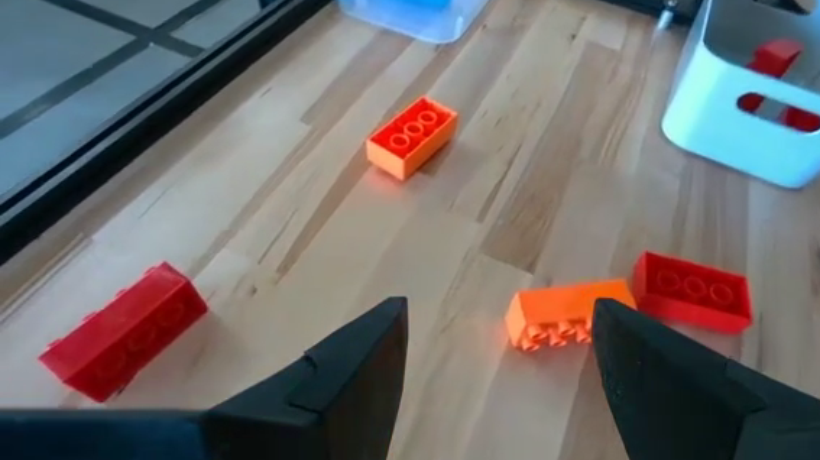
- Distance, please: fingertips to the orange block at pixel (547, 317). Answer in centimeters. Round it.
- 14 centimeters
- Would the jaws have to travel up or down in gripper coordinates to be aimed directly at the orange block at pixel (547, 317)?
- down
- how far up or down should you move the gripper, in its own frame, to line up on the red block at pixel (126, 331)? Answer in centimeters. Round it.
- down 6 centimeters
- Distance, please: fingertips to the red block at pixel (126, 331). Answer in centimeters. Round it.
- 20 centimeters
